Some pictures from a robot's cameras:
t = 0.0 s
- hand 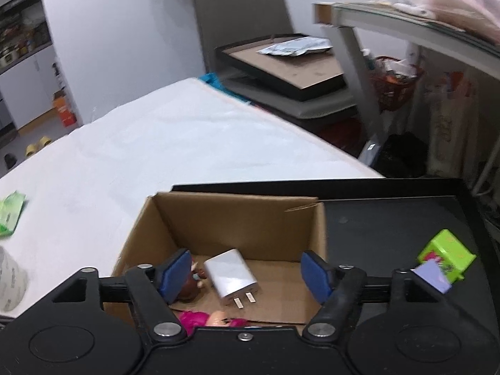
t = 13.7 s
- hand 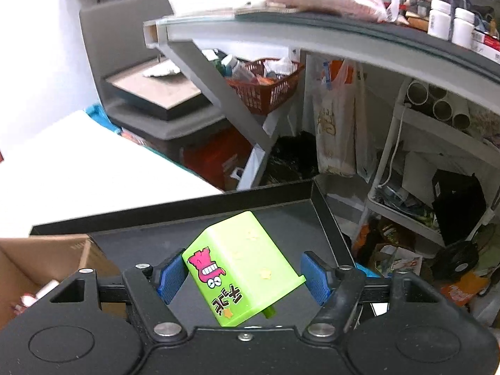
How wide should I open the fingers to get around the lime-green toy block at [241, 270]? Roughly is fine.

about 0.04m

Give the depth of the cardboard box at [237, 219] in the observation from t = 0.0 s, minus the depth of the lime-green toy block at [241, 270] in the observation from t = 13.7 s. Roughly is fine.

0.12m

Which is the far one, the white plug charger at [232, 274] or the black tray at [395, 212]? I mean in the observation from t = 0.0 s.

the black tray

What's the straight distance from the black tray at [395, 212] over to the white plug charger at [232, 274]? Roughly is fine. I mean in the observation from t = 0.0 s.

about 0.21m

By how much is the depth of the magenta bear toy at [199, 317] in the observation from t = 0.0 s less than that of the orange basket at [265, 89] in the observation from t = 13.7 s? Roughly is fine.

0.30m

